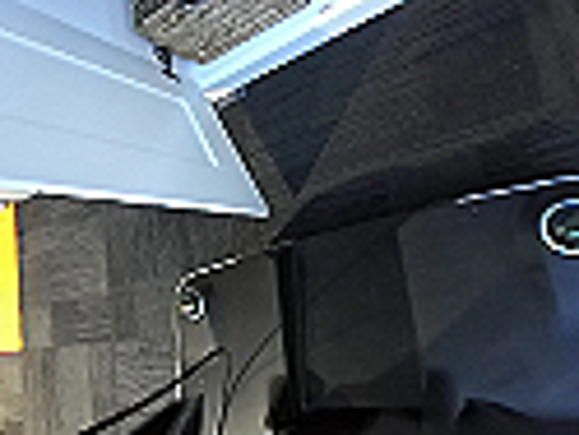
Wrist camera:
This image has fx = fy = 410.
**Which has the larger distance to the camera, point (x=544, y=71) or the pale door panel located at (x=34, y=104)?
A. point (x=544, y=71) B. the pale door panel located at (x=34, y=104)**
A

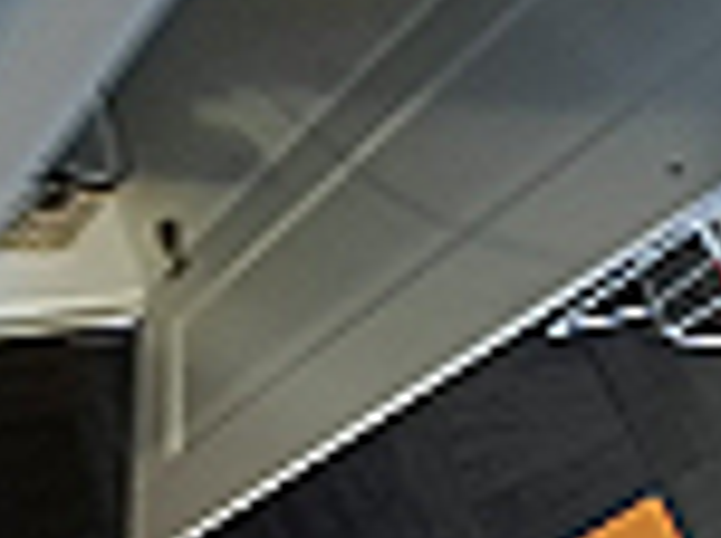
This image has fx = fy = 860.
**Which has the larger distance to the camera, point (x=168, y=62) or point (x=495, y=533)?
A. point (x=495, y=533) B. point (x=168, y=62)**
A

